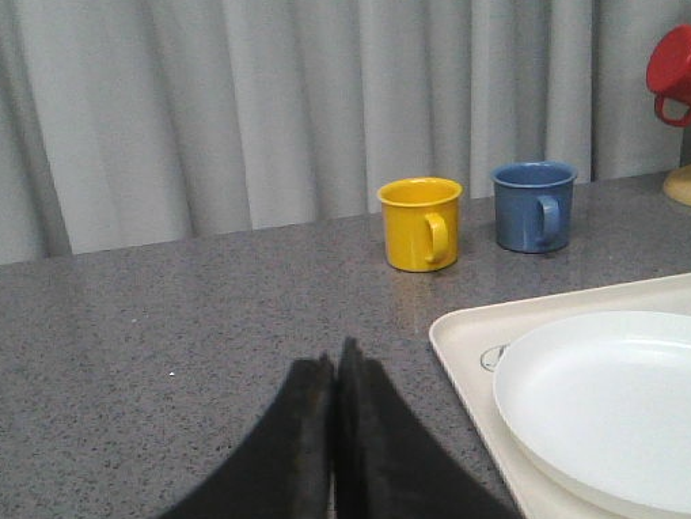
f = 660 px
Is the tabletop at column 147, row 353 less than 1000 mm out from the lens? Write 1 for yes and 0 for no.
1
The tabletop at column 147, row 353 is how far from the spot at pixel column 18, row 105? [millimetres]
348 mm
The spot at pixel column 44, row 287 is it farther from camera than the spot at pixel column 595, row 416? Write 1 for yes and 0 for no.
1
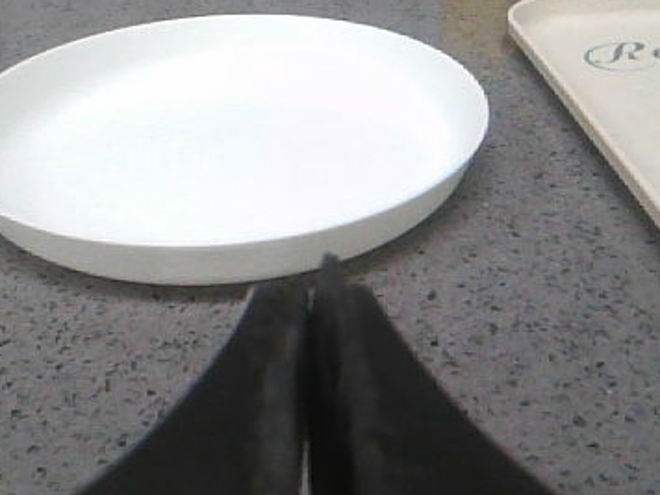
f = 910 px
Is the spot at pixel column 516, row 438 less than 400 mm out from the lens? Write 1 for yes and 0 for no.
1
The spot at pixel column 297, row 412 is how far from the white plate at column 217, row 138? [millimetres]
257 mm
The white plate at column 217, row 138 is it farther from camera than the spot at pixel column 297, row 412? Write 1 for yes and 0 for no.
1
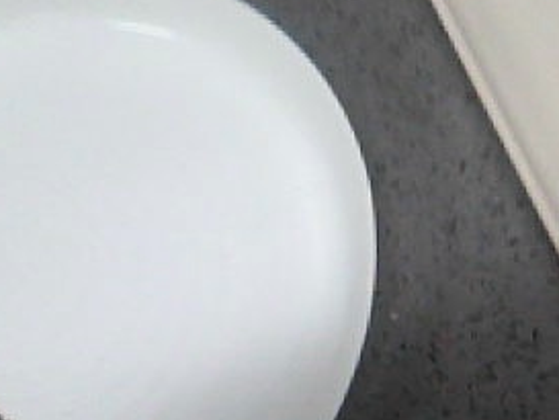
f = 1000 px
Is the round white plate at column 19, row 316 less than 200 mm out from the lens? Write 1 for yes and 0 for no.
0
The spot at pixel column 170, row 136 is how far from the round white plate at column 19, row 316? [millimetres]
62 mm
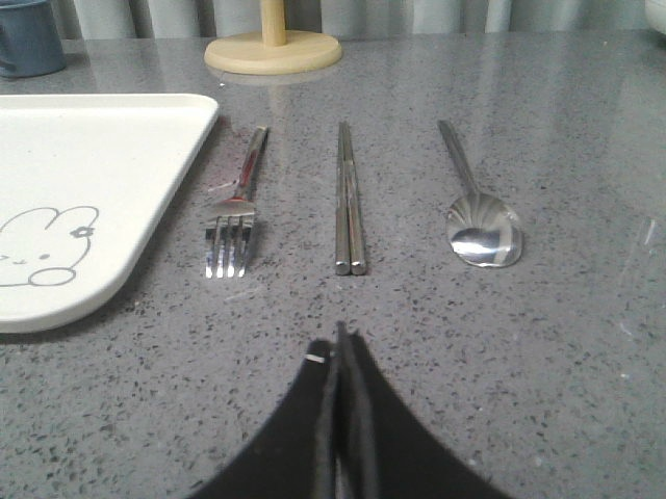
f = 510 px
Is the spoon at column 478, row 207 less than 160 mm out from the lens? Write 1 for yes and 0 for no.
0
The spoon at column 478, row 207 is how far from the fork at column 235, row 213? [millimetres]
131 mm
